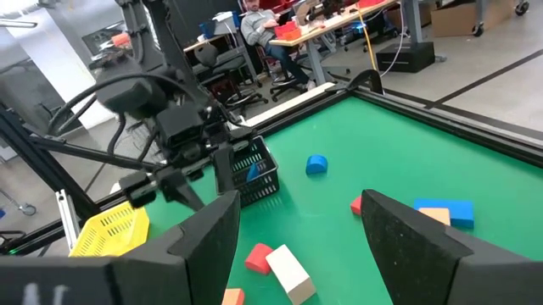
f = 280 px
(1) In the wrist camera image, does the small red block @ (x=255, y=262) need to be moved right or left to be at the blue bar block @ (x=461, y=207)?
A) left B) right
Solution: B
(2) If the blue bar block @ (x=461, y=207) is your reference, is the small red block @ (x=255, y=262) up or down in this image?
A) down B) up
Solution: A
